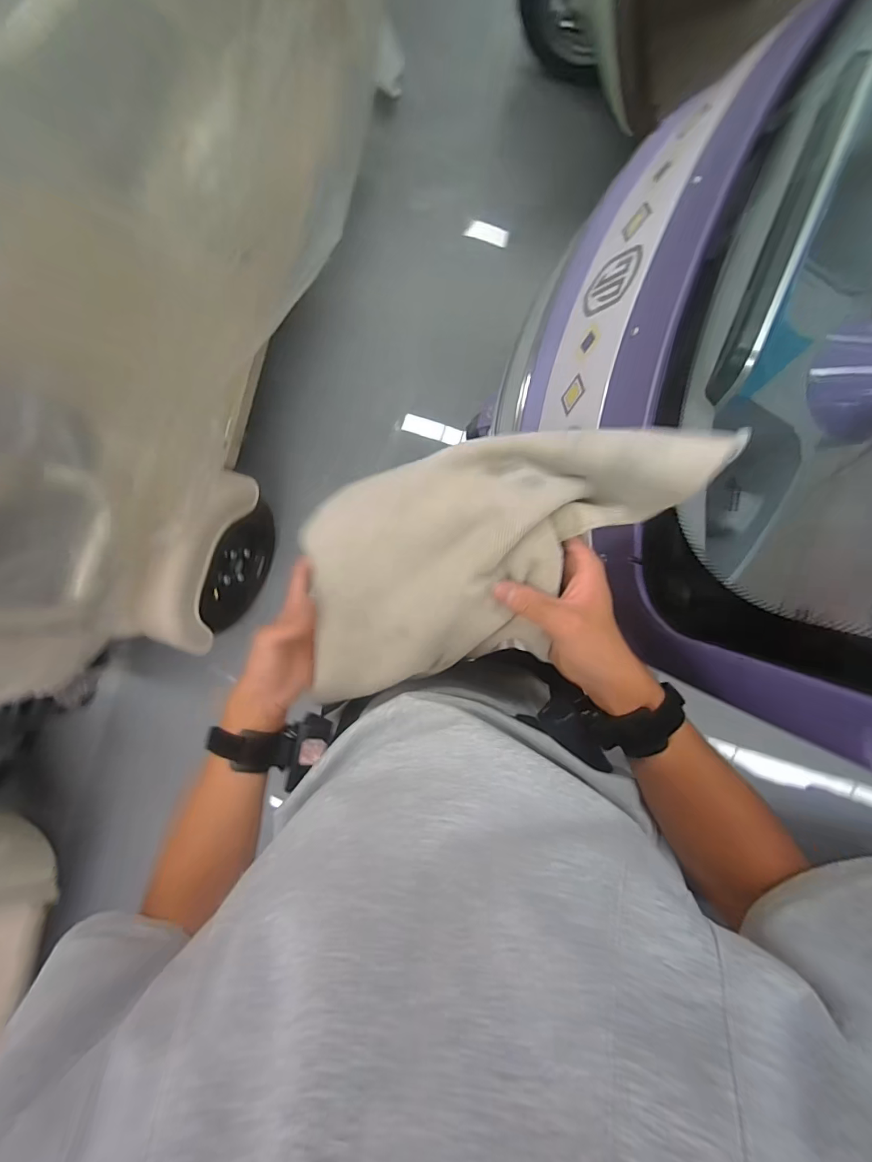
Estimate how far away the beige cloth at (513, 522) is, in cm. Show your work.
Endpoints: (301, 534), (747, 445)
Real span ~ 35.3 cm
Apparent span = sqrt((747 - 301)**2 + (534 - 445)**2) = 455 px
Focal length ~ 450 px
Depth = focal length * real span / apparent span = 450 * 35.3 / 455 = 34.9 cm
